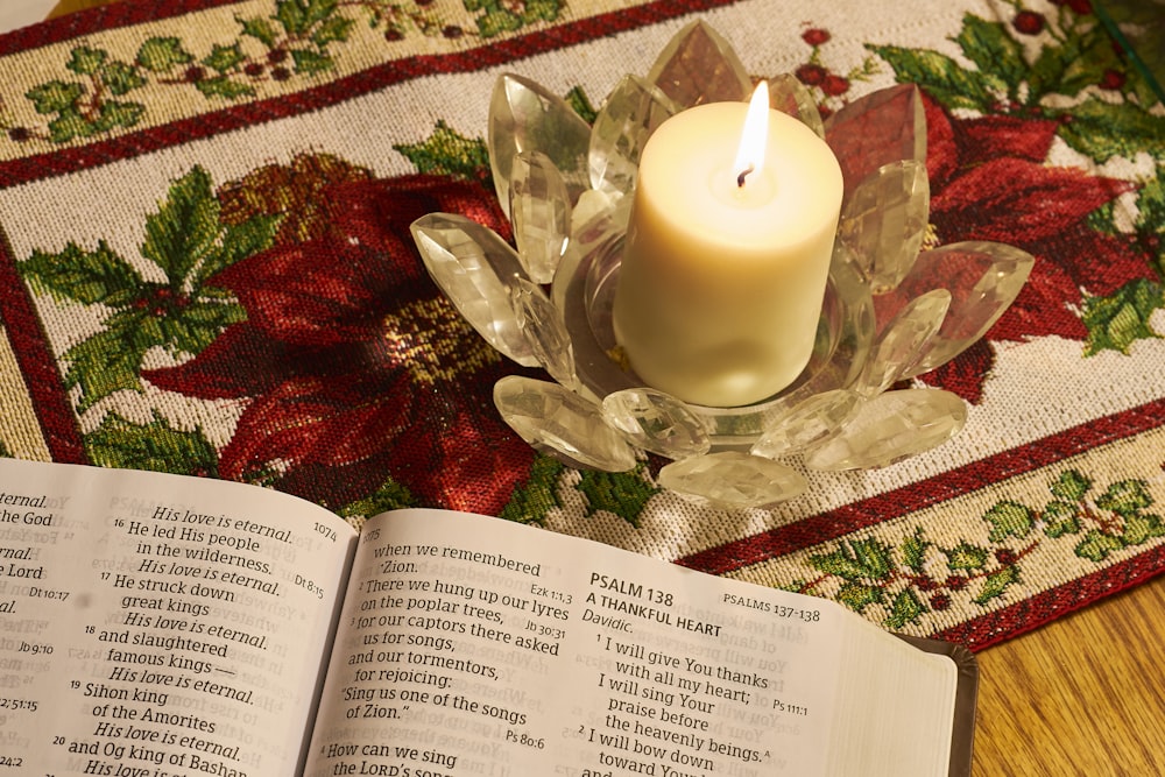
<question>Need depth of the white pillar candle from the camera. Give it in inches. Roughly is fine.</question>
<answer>16 inches</answer>
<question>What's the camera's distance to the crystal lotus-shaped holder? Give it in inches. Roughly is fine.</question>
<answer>18 inches</answer>
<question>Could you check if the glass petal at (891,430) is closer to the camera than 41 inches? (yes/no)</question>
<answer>yes</answer>
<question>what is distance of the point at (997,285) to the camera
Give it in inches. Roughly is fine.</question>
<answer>17 inches</answer>
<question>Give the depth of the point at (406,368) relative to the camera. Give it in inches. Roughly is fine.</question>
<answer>18 inches</answer>
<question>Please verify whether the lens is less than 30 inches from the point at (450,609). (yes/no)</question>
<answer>yes</answer>
